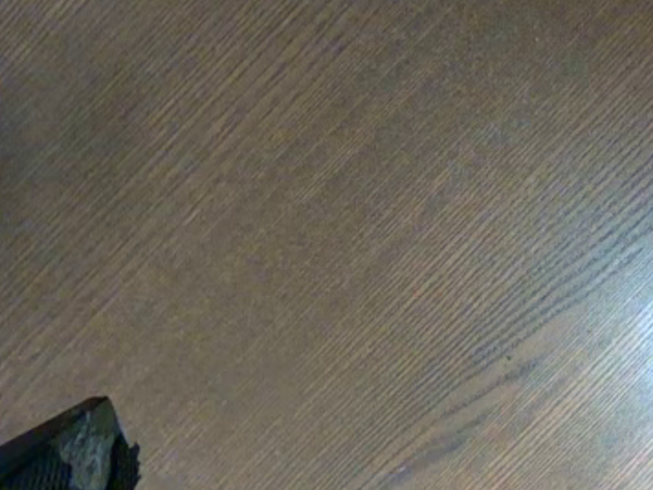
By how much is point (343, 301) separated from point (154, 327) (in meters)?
0.09

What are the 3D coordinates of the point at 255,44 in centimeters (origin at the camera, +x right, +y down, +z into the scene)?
(-3.3, -9.6, 28.6)

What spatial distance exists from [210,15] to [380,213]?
125 mm

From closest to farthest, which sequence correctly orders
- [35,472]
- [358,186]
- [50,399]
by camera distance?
[35,472]
[358,186]
[50,399]

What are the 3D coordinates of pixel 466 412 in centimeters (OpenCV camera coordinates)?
(6.8, 8.1, 28.7)

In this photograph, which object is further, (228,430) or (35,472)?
(228,430)

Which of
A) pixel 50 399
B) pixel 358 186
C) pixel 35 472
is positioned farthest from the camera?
pixel 50 399

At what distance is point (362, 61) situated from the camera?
28.2 cm

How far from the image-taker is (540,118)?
0.902 feet

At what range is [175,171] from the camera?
0.963 feet

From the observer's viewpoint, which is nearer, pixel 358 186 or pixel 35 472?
pixel 35 472

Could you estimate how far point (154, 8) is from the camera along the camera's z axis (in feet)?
0.95

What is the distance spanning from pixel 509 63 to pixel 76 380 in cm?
25.7

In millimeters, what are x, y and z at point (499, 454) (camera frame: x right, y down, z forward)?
(85, 102, 286)

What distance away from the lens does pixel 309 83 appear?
0.934 ft

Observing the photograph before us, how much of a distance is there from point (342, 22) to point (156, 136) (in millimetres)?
104

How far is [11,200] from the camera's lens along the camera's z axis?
0.30 metres

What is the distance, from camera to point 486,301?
0.927ft

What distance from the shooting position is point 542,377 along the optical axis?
11.10 inches

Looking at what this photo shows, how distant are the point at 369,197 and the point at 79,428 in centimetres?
21.0

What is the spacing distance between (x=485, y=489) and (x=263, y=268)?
0.15 metres

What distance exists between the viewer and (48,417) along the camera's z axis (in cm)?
30.7

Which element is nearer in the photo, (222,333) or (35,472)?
(35,472)
